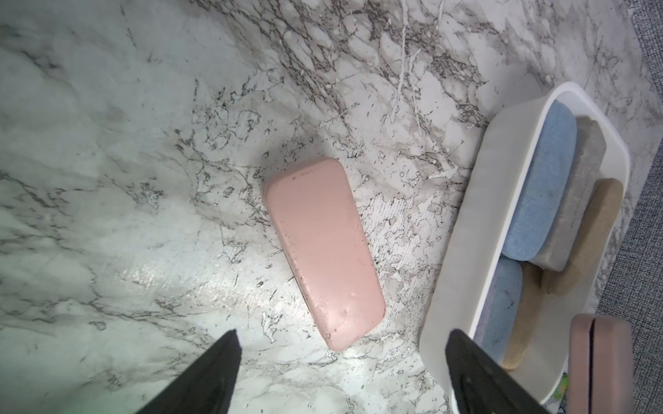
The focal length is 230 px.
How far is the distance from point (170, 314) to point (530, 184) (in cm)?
33.6

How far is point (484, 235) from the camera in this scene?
23.9 centimetres

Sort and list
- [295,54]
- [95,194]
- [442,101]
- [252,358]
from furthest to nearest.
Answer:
[442,101]
[252,358]
[295,54]
[95,194]

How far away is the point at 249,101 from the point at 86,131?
0.10 m

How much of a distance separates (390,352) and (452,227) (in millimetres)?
164

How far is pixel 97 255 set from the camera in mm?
156

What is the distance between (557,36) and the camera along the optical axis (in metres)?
0.32

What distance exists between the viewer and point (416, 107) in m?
0.24

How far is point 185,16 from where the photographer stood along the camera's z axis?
155mm

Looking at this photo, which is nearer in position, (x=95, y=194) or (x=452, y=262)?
(x=95, y=194)

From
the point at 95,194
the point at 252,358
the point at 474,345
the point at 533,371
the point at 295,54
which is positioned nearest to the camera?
the point at 474,345

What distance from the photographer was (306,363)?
23.7 cm

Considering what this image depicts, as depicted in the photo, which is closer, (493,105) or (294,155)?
(294,155)

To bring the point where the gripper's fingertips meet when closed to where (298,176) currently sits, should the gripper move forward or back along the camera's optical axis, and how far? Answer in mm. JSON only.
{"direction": "forward", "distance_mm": 78}

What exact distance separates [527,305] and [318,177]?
354 millimetres

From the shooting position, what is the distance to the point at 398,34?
0.22 meters

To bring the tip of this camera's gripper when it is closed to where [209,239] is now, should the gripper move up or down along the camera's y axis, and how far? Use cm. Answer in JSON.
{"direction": "up", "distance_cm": 2.9}

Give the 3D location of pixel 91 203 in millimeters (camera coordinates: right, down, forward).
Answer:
(-161, -4, 151)

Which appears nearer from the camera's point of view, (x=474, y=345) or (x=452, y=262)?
(x=474, y=345)

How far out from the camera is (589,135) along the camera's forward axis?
0.802 feet

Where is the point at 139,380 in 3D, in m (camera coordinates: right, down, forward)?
(-0.153, 0.122, 0.178)

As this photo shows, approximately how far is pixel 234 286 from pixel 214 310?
0.076 ft

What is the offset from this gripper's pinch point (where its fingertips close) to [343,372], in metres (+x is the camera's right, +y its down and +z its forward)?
(0.007, 0.119, 0.164)

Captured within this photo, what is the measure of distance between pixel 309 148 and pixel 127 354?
0.20 meters

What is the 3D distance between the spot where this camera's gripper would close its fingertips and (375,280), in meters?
0.13

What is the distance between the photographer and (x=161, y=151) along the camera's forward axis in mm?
161

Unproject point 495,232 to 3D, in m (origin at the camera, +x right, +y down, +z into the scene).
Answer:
(0.156, 0.020, 0.230)
